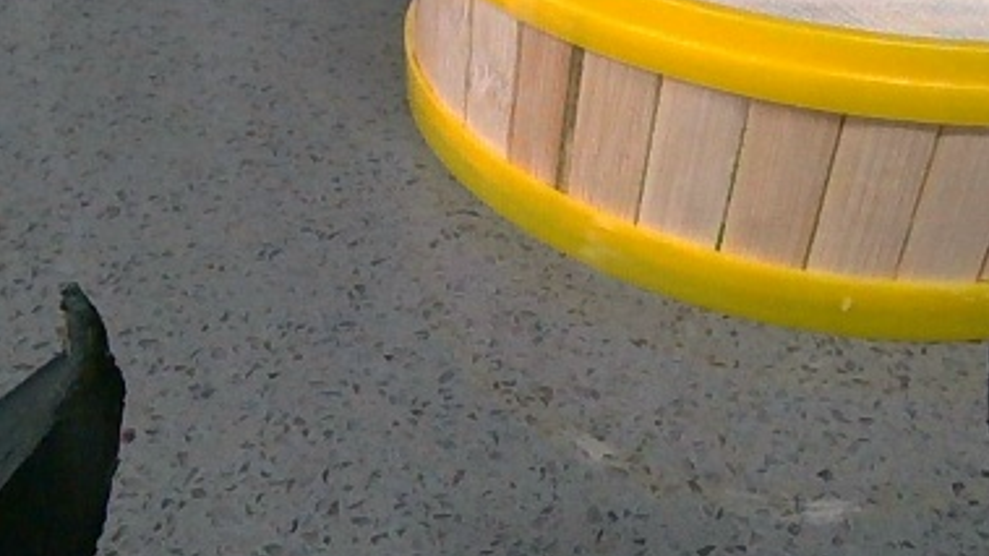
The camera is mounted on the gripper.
Q: Which side of the fingers is the round wooden steamer basket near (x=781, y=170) on, and how far over (metres)? Roughly is fine.
A: The side-to-side move that centers the gripper on the round wooden steamer basket is 0.06 metres right.
Q: Advance the TCP 0.2 metres along its approach direction: would it remain short of the round wooden steamer basket? Answer yes or no.
A: no
